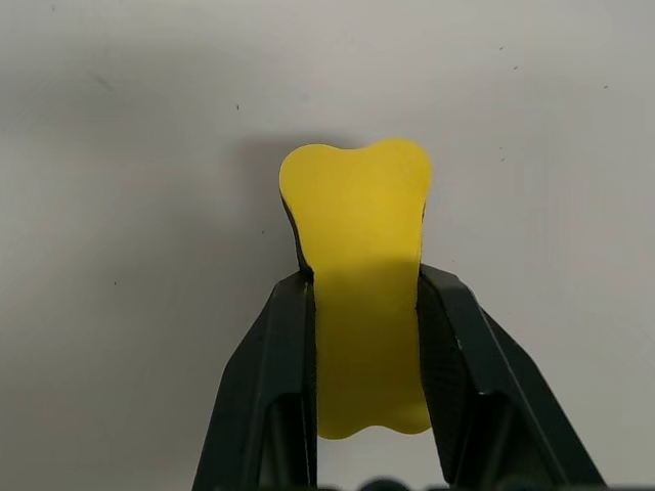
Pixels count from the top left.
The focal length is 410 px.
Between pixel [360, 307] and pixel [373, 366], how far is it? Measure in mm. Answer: 13 mm.
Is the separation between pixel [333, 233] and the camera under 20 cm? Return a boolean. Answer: True
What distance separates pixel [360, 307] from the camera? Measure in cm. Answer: 8.9 cm.
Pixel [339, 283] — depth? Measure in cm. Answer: 8.8 cm.
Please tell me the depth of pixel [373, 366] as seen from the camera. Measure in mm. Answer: 89 mm.
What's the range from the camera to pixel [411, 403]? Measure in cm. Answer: 8.9 cm.
